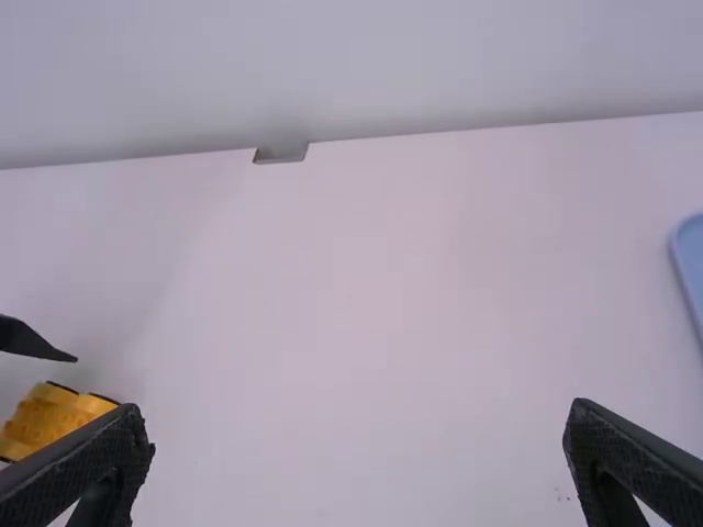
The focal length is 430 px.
Which one is deeper in the image, the spot at (253, 376) or the spot at (424, 131)?
=> the spot at (424, 131)
Checking: how far is the spot at (510, 314) from my camera right now? I need it in cm.
=> around 32.2 cm
Figure out whether the spot at (637, 444) or the spot at (264, 395) is nearer the camera.
=> the spot at (637, 444)
Guess how far the spot at (288, 178) is from the lens. I need it in cm.
=> around 46.7 cm
What's the depth of the spot at (667, 492) in this frame? I need it in cm.
=> around 6.4 cm
